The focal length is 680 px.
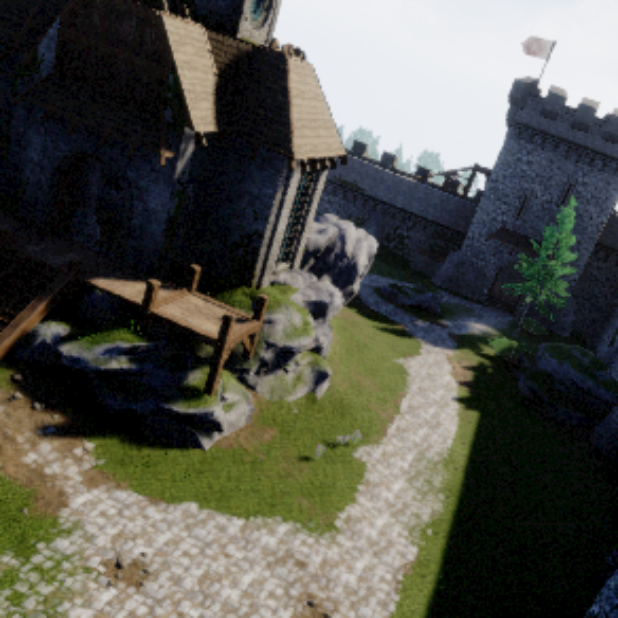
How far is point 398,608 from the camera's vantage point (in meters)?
19.5

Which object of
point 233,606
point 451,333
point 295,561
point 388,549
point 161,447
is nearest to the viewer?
point 233,606

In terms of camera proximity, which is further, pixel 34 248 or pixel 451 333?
pixel 451 333

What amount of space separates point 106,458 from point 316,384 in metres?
10.4

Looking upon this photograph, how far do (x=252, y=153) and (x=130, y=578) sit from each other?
16.4 metres

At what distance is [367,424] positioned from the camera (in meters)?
30.1

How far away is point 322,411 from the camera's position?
29704mm

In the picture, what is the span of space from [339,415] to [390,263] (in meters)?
32.1

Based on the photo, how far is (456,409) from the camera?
3483cm

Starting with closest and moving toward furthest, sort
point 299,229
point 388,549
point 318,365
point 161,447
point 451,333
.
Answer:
point 388,549
point 161,447
point 318,365
point 299,229
point 451,333

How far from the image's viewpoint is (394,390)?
113 feet

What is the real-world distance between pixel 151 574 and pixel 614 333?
45.1m

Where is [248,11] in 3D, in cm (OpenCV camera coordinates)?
(-223, -1151, 2880)

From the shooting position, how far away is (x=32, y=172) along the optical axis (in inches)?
1100

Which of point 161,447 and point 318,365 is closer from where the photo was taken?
point 161,447

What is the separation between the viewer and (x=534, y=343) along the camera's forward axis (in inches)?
1999

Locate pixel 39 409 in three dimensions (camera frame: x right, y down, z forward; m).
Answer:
(-8.57, 3.35, 22.23)

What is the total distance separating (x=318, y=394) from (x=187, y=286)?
24.5ft

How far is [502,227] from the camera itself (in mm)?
56350

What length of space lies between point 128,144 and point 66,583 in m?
15.8

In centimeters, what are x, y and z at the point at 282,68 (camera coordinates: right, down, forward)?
(-90, -920, 2815)

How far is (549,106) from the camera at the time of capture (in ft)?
172
